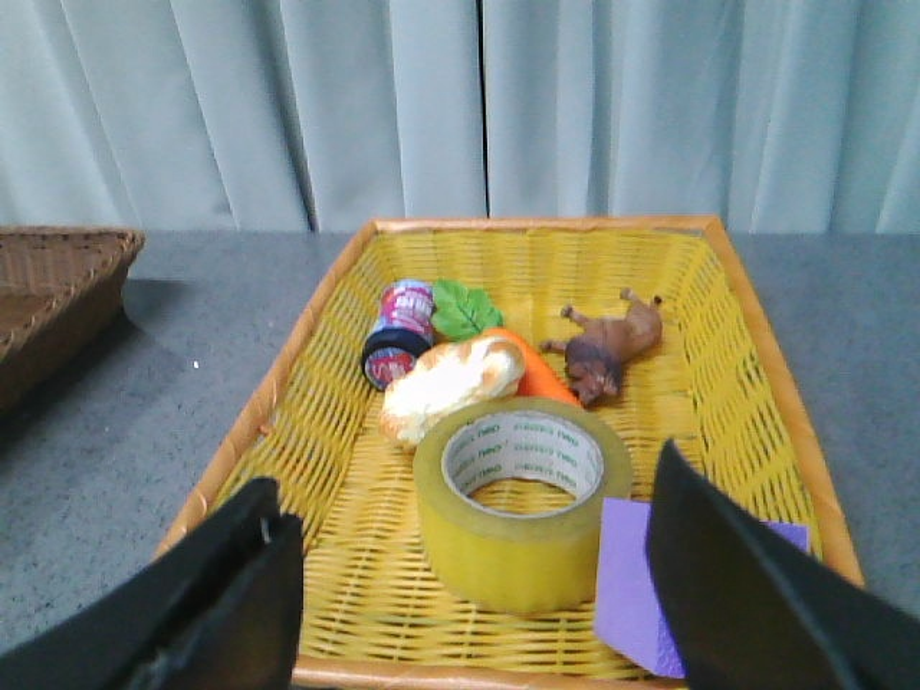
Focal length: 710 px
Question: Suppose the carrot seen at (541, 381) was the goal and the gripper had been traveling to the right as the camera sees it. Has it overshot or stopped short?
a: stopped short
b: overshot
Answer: a

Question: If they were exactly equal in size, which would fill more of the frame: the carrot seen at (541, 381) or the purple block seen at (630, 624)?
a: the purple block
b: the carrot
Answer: a

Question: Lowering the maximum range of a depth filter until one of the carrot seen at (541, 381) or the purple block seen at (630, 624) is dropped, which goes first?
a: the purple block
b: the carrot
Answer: b

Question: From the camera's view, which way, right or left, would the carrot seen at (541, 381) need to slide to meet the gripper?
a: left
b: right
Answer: a

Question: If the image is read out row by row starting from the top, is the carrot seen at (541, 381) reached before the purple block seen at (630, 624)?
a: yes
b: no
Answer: a

